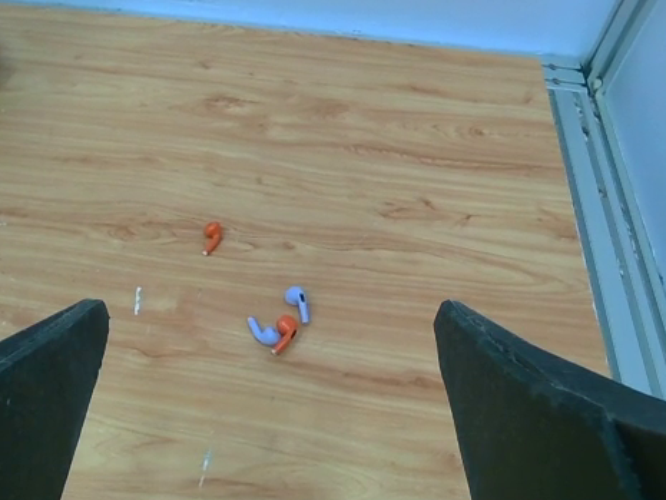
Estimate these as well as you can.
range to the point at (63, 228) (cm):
48
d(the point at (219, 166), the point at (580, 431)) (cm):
50
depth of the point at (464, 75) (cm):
66
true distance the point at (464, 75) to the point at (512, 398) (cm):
62
